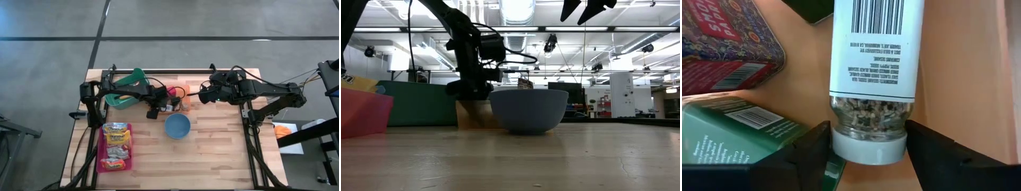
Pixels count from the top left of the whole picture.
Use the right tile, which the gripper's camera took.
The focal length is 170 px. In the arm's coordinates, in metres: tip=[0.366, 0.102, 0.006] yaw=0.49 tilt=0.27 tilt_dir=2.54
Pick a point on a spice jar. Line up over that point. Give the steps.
Spice jar: at (875, 79)
Spot straight below the gripper: (868, 127)
Gap right in the picture ≈ 0.004 m
Gap up in the picture ≈ 0.029 m
Picture right, in the arm's axes = (cos(yaw), sin(yaw)) = (cos(0.49), sin(0.49)) = (0.882, 0.471)
Picture up, in the arm's axes = (-sin(yaw), cos(yaw)) = (-0.471, 0.882)
Move = gap right × picture right + gap up × picture up = 0.004 × (0.882, 0.471) + 0.029 × (-0.471, 0.882) = (-0.010, 0.027) m
New position = tip + move = (0.366, 0.102) + (-0.010, 0.027) = (0.356, 0.129) m
Length of the move = √((-0.010)² + 0.027²) = 0.029 m
Lined up before moving (within 0.02 m)? 0.029 ≥ 0.02, so no
